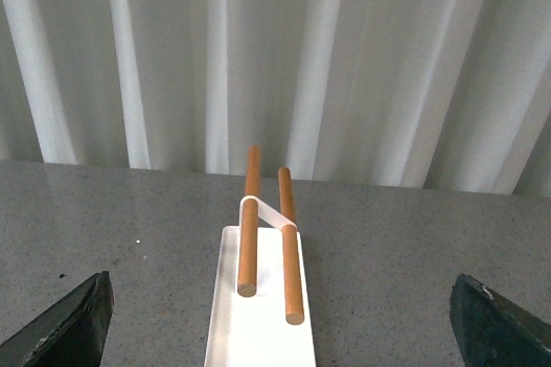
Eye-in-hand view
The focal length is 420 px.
how much further forward from fingertips to the white tray at (x=256, y=352)
0.210 m
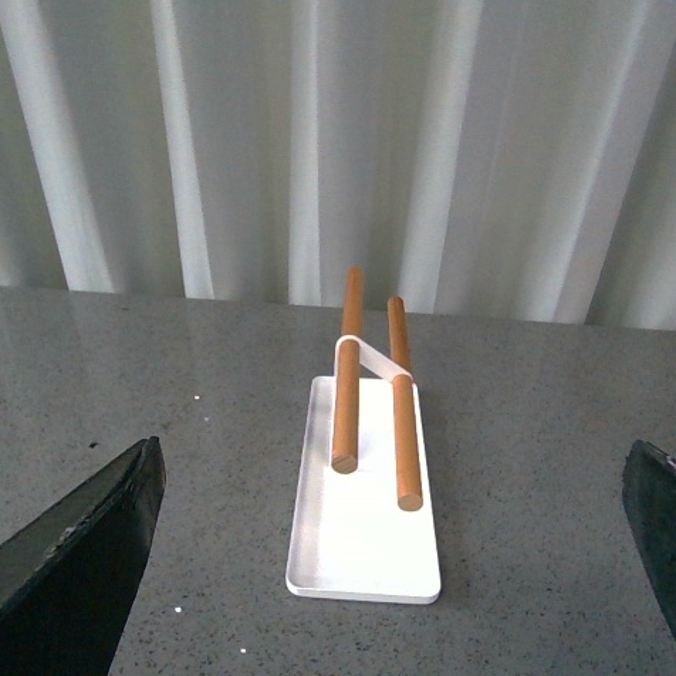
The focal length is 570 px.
how much further forward from fingertips to the white tray at (x=357, y=547)
0.210 m
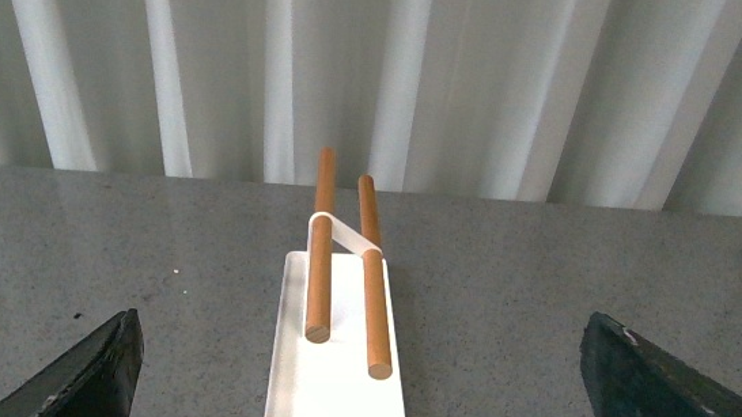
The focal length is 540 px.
how much further forward from fingertips to the white tray at (x=329, y=414)
0.211 m
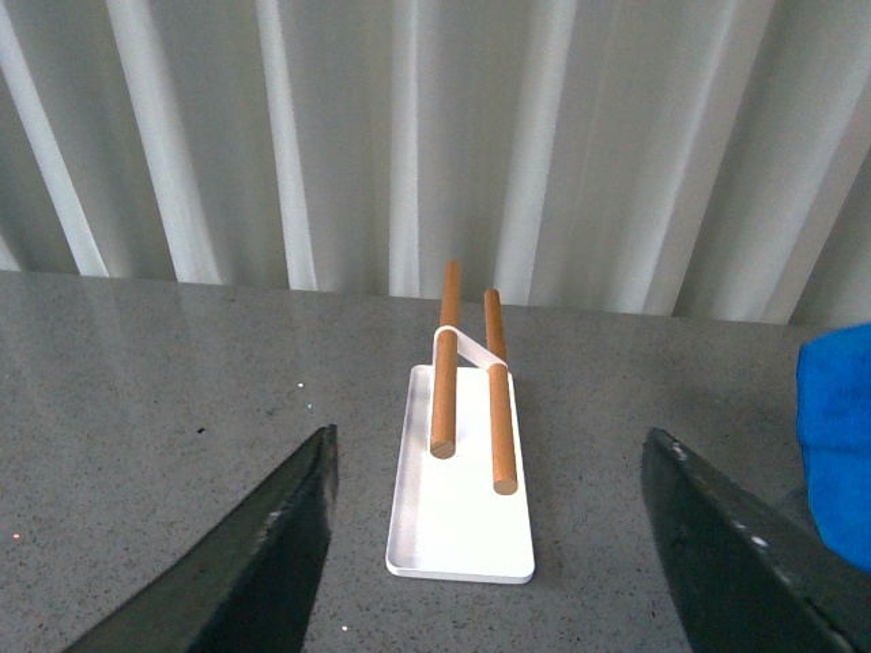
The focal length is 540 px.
how much further forward from fingertips to the white tray at (x=455, y=529)
0.209 m
